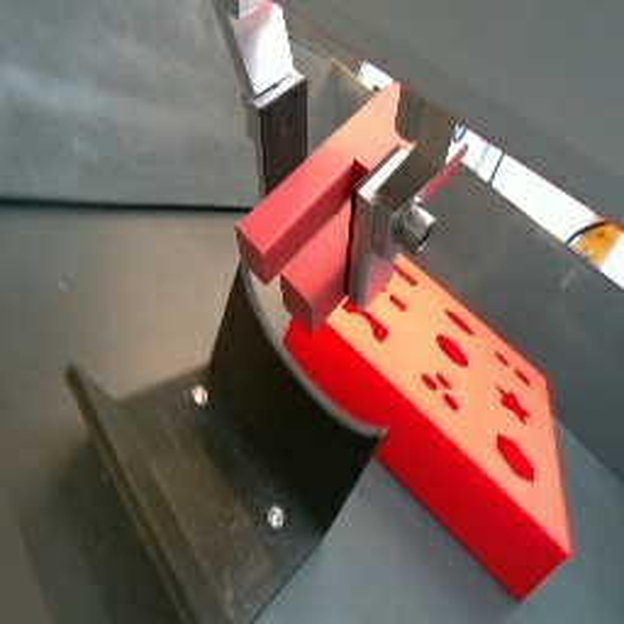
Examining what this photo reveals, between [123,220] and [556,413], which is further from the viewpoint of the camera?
[556,413]

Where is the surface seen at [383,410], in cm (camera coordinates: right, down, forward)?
(6.0, 5.6, 28.9)

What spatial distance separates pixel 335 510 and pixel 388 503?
0.073 meters

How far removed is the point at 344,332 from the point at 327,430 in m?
0.092

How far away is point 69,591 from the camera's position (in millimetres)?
161

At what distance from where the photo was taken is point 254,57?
0.415ft

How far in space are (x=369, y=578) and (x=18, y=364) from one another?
0.742 feet

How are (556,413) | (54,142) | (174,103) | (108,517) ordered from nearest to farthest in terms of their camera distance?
(108,517)
(54,142)
(174,103)
(556,413)

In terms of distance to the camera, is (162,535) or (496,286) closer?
(162,535)

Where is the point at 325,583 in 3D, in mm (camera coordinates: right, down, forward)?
(12, 116, 215)

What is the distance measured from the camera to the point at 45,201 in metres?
0.309

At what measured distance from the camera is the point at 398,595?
0.231 metres

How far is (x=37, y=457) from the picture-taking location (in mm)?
189

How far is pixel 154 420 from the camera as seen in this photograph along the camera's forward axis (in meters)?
0.223

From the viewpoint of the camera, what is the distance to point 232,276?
37.4cm

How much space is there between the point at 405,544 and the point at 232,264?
24.8 cm

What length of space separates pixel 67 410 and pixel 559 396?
56.1 cm

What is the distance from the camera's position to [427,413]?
277 mm

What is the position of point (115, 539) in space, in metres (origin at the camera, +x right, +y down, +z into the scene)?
(-0.091, 0.082, 0.181)

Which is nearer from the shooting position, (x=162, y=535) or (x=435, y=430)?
(x=162, y=535)

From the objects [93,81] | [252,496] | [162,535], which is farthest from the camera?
[93,81]

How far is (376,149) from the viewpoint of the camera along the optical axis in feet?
0.483

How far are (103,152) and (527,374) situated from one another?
470mm
